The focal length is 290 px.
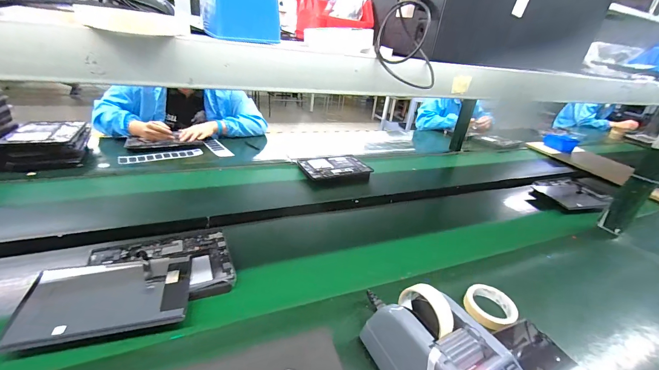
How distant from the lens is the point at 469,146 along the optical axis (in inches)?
70.02

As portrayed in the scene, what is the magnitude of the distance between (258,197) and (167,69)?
0.948m

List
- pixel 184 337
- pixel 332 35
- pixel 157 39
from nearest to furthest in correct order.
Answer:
pixel 157 39, pixel 332 35, pixel 184 337

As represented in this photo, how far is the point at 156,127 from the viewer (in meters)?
1.114

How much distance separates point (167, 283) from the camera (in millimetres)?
545

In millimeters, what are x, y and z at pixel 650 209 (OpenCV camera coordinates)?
(1391, 108, 1270)

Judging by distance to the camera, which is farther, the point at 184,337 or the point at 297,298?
the point at 297,298

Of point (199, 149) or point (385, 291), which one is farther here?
point (199, 149)

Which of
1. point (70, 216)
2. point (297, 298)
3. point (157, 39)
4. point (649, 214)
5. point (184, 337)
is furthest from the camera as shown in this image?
point (649, 214)

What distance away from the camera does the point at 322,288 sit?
2.055 ft

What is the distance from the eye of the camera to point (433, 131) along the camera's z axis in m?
1.915

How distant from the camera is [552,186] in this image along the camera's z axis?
1194mm

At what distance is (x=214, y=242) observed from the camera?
0.666m

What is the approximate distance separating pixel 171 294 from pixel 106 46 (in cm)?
42.0

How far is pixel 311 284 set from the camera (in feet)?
2.065

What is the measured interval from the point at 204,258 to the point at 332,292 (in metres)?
0.280

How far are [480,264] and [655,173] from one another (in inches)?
24.80

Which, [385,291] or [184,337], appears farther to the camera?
[385,291]

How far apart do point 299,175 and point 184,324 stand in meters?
0.641

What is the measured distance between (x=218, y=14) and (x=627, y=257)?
4.195 feet

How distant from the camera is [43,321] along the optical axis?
453 millimetres

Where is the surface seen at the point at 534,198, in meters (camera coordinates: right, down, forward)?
(0.840, 0.055, 1.198)

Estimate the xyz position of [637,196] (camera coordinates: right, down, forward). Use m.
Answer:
(0.934, 0.036, 0.889)
